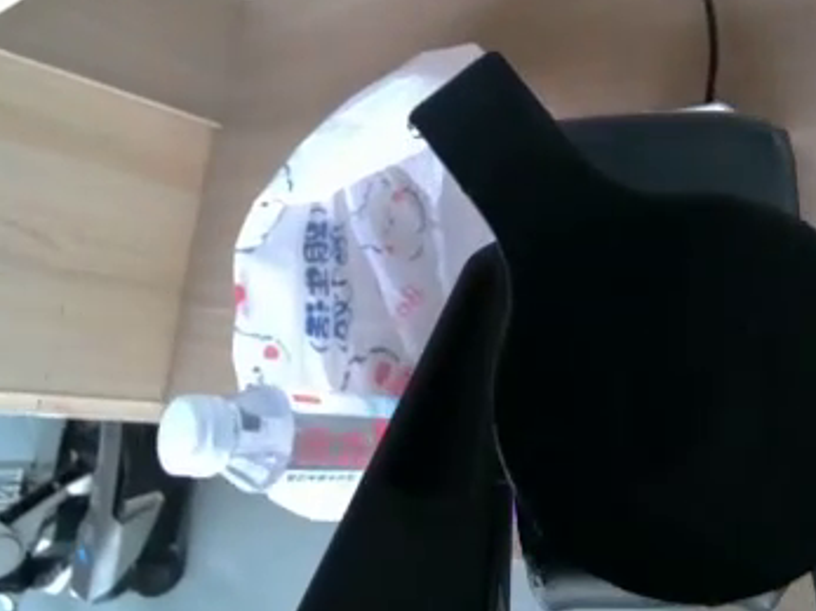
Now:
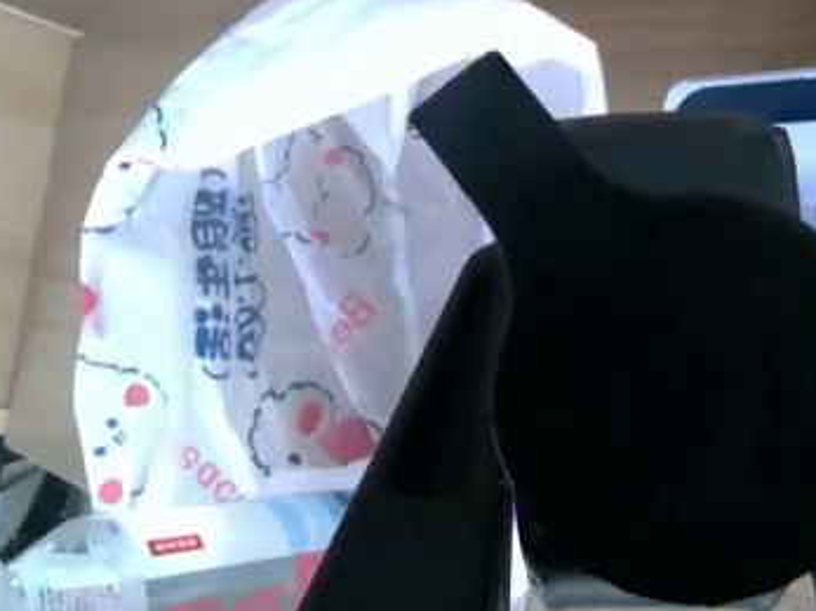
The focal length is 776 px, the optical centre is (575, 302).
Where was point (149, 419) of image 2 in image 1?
[279, 369]
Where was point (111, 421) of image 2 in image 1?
[256, 368]
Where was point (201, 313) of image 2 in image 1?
[309, 306]
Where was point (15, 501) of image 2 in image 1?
[137, 529]
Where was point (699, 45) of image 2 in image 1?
[620, 108]
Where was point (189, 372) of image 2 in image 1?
[302, 344]
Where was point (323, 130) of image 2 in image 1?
[390, 178]
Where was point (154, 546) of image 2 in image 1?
[294, 397]
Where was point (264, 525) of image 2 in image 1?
[353, 400]
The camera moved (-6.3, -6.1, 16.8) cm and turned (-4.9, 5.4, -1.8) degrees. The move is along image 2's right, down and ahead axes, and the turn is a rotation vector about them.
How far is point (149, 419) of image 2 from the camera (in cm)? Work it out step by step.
In image 1: (279, 369)
Lens distortion: small
Without the rotation = (279, 369) rotated by (4.9, -5.4, 1.8) degrees = (192, 293)
Shift in y = 293 - 419 = -126 px
Pixels from centre = 293 - 302 = -9 px
Depth = (focal length * move down - pixels from centre * move ahead) / shift = (776 * (-6.1) - (-9) * 16.8) / (-126) = (-4733.6 - (-151.2)) / (-126) = -4582.4 / (-126) = 36.4 cm
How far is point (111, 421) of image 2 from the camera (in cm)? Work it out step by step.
In image 1: (256, 368)
Lens distortion: small
Without the rotation = (256, 368) rotated by (4.9, -5.4, 1.8) degrees = (167, 291)
Shift in y = 291 - 421 = -130 px
Pixels from centre = 291 - 302 = -11 px
Depth = (focal length * move down - pixels from centre * move ahead) / shift = (776 * (-6.1) - (-11) * 16.8) / (-130) = (-4733.6 - (-184.8)) / (-130) = -4548.8 / (-130) = 35.0 cm
